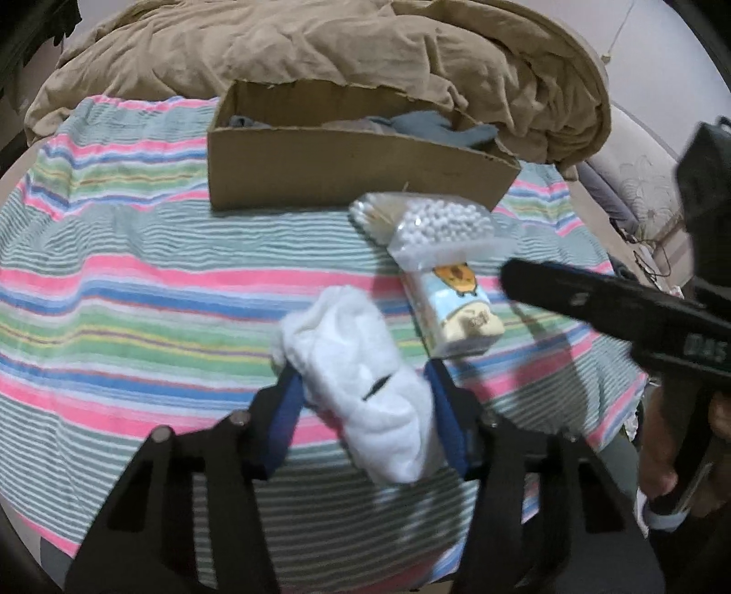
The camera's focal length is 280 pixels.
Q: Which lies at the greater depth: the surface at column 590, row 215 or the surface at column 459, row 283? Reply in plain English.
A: the surface at column 590, row 215
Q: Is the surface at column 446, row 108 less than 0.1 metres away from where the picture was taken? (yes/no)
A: No.
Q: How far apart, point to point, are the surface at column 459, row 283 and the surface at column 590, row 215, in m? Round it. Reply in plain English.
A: It comes to 0.83 metres.
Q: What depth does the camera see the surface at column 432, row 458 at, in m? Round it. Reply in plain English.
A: That's 0.10 metres.
